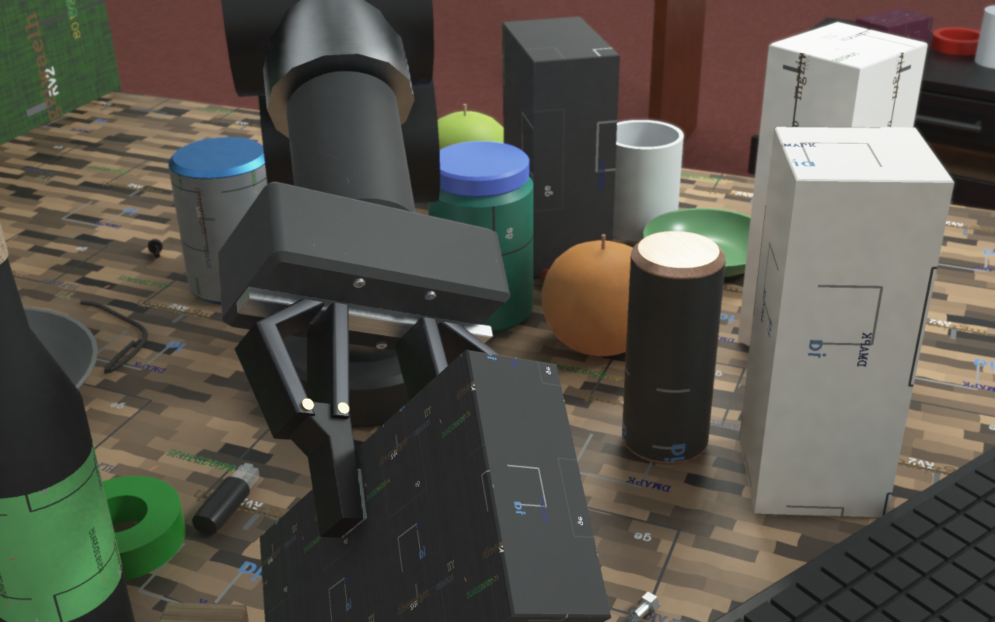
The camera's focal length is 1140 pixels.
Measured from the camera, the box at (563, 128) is 83.6 cm away.
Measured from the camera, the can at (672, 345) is 63.9 cm away.
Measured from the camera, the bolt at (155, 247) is 93.3 cm away.
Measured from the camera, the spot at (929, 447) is 69.7 cm away.
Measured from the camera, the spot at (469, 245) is 50.2 cm away.
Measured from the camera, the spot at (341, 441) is 43.6 cm away.
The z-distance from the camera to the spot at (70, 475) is 49.8 cm.
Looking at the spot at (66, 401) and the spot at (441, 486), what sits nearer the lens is the spot at (441, 486).
